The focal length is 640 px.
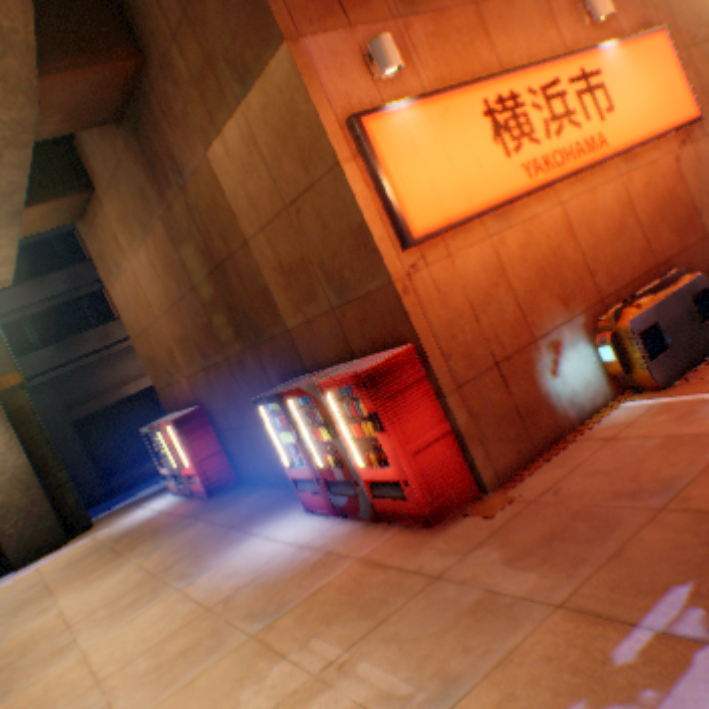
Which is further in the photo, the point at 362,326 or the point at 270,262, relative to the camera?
the point at 270,262

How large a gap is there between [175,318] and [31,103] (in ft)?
21.2

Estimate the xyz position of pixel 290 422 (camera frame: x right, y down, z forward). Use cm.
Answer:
(-97, 101, 943)

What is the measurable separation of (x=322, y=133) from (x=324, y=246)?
1469 mm

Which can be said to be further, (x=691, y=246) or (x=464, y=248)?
(x=691, y=246)

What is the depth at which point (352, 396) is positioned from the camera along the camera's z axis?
8.04 metres

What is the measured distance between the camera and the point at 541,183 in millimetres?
8863

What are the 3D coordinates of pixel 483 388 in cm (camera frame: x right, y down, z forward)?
(156, 43, 805)

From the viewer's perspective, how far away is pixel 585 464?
7.44 meters

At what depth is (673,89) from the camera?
10808mm

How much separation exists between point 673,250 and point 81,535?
52.6 ft

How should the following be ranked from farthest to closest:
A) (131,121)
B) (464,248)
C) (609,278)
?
(131,121)
(609,278)
(464,248)

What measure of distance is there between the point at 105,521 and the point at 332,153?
14526 millimetres

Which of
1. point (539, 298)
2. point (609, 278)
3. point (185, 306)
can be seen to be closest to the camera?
point (539, 298)

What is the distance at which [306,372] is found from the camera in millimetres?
10266

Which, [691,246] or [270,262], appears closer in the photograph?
[270,262]

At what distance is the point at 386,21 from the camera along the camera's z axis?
818cm

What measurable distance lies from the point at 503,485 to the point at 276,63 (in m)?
5.75

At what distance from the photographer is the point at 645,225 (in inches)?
401

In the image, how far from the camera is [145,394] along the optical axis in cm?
3318

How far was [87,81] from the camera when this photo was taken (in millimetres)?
9928

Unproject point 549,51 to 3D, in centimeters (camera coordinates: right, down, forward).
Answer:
(284, -446, 969)

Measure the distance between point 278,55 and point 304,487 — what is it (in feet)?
20.1
